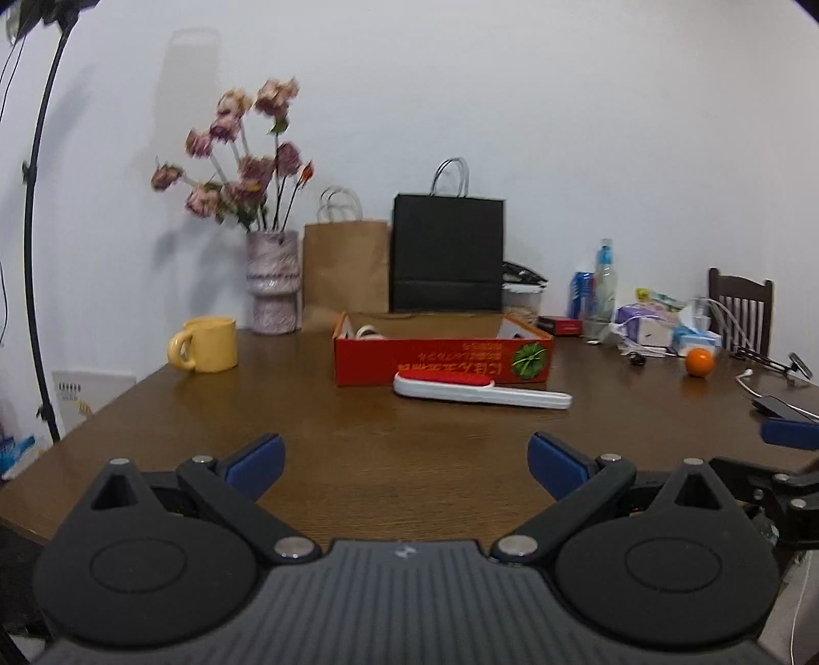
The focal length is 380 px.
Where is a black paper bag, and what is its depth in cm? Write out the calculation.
Location: (448, 253)
Opposite edges: (392, 234), (503, 236)
Apparent span = √((503 − 392)² + (236 − 234)²) = 111 px
True span ≈ 25.8 cm
Depth = focal length × true span ÷ apparent span = 380 × 25.8 ÷ 111 = 88.3 cm
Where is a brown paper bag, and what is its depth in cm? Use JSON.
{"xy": [346, 269], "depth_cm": 87.9}
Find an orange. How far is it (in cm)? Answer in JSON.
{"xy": [700, 362], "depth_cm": 58.2}
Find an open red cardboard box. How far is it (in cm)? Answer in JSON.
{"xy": [440, 361], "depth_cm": 54.6}
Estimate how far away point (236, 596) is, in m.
0.044
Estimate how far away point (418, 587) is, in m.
0.050
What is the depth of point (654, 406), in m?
0.470
